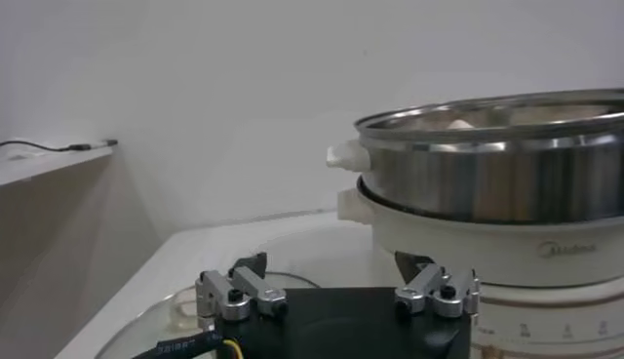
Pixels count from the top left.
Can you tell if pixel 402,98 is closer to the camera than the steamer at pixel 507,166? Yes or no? No
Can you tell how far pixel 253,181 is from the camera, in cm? Roughly 69.4 cm from the viewpoint.
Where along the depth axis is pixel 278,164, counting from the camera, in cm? It's 68.6 cm away.
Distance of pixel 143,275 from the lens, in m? Approximately 0.538 m.
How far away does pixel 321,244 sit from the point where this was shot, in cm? It's roughly 56.8 cm from the lens.
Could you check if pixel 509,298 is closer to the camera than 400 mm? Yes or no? Yes
